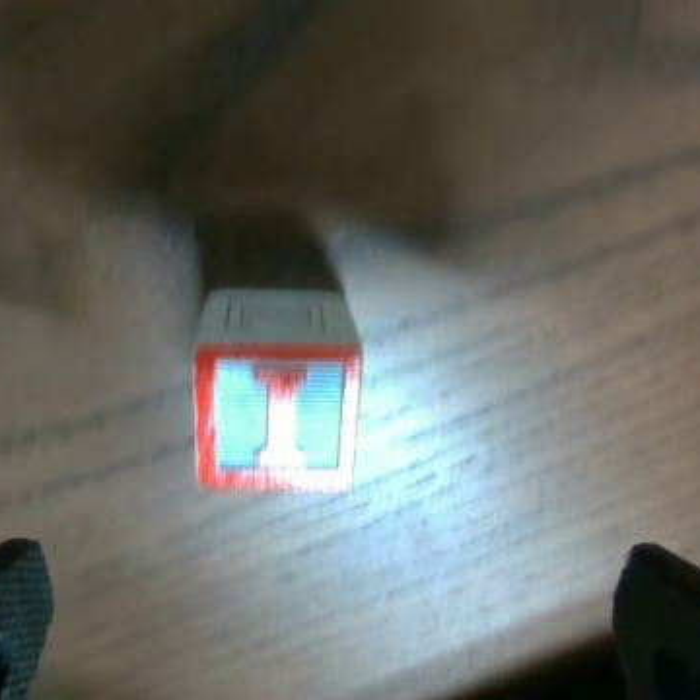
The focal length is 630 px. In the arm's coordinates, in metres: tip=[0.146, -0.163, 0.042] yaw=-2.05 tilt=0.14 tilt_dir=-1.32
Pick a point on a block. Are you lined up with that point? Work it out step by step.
Block: at (277, 358)
Going straight down, the gripper lands at: (309, 486)
Offset right in the image ~ -0.005 m
Offset up in the image ~ 0.025 m
Image right, in the arm's axes = (cos(yaw), sin(yaw)) = (cos(-2.05), sin(-2.05)) = (-0.461, -0.887)
Image up, in the arm's axes = (-sin(yaw), cos(yaw)) = (0.887, -0.461)
Move = offset right * image right + offset up * image up = -0.005 * (-0.461, -0.887) + 0.025 * (0.887, -0.461) = (0.024, -0.007) m
Goal = tip + move = (0.146, -0.163) + (0.024, -0.007) = (0.170, -0.170) m
Distance to move = sqrt(0.024**2 + (-0.007)**2) = 0.025 m
Lined up (within 0.02 m)? 0.025 >= 0.02, so no
